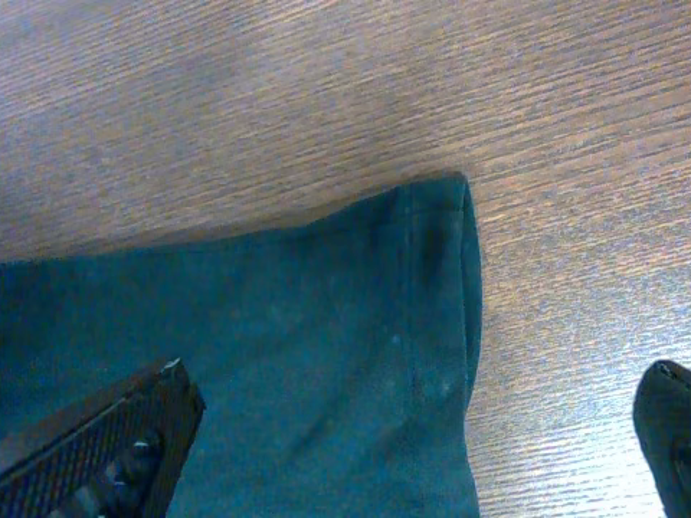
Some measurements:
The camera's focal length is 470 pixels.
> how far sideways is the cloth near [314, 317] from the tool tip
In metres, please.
0.041 to the left
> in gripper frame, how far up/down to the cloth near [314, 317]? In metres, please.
0.031 down
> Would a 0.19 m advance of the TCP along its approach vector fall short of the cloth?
no
